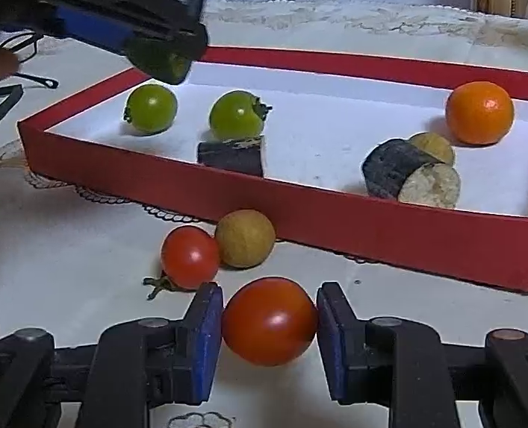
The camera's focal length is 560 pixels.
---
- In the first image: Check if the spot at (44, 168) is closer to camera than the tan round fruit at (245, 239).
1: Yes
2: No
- 2
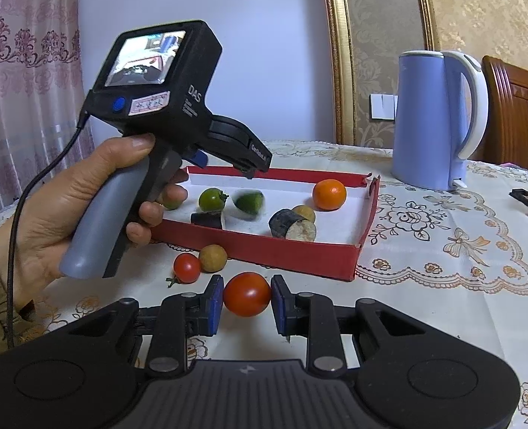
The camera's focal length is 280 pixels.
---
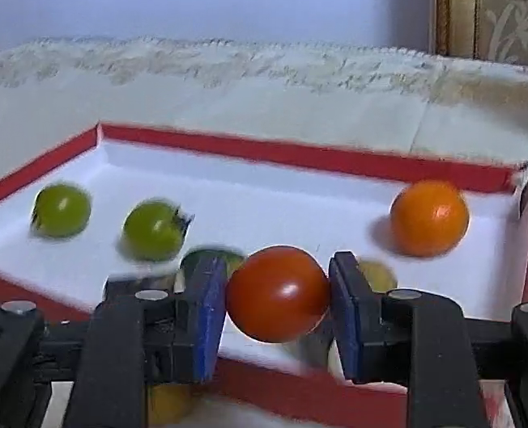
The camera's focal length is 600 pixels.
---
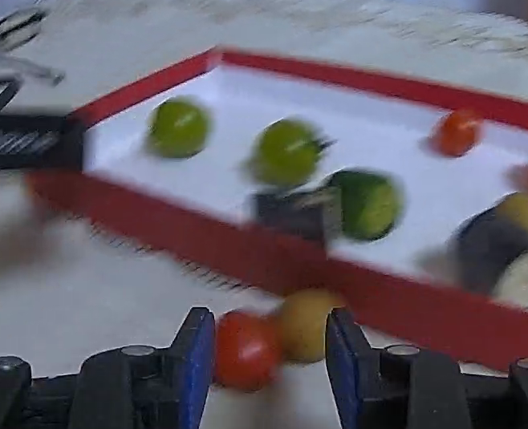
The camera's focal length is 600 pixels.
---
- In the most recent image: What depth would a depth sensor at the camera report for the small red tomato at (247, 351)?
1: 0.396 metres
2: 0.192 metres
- 2
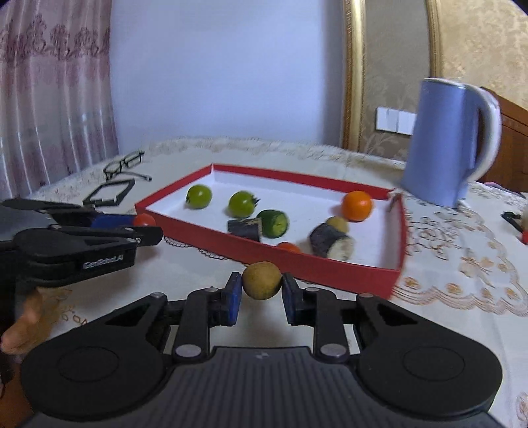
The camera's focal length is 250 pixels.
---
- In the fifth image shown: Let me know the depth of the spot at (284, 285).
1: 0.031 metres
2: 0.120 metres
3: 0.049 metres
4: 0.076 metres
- 2
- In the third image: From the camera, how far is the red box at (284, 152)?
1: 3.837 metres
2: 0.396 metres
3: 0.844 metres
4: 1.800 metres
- 2
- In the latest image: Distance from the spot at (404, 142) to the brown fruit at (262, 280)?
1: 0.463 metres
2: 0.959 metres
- 2
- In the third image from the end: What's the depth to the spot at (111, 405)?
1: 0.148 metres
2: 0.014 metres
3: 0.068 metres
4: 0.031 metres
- 3
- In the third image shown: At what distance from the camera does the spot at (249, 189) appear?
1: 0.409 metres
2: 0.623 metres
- 1
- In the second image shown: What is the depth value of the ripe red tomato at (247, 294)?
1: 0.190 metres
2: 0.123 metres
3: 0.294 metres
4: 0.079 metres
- 2
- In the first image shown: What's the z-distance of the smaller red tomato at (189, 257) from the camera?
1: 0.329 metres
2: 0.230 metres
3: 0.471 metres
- 2
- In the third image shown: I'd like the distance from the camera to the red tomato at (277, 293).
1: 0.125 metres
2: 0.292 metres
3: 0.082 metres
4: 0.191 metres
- 1
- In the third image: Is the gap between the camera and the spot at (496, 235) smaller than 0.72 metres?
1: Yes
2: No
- 1
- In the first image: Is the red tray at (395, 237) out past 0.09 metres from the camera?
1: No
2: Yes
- 2
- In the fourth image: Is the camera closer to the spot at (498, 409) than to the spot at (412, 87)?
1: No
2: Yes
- 2
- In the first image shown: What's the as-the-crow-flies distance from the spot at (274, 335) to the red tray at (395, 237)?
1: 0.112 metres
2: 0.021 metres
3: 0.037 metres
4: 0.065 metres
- 1
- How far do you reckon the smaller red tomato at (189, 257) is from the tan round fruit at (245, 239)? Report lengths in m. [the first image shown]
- 0.025 metres.
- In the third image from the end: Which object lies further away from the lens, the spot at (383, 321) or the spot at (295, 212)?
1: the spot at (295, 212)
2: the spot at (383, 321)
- 1
